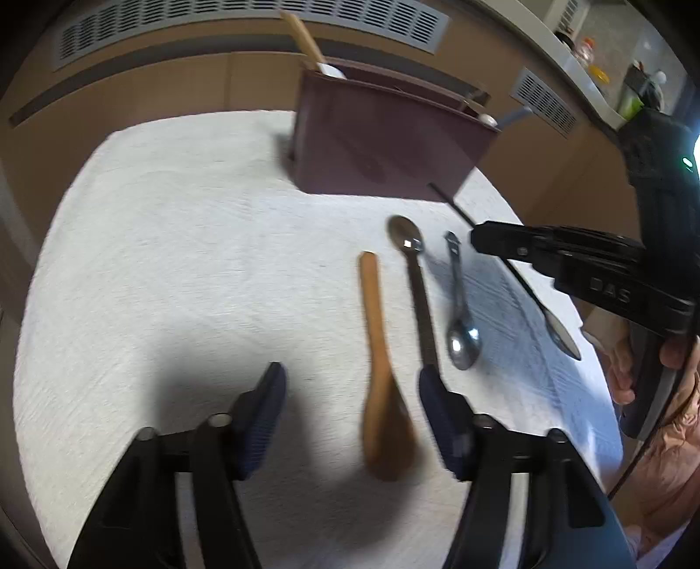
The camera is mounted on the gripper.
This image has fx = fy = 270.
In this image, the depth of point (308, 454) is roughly 115 millimetres.
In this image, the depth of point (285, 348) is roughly 142 millimetres.
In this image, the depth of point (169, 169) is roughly 193 millimetres.
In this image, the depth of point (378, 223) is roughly 219 millimetres.
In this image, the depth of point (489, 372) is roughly 168 millimetres.
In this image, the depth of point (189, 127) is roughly 243 millimetres.
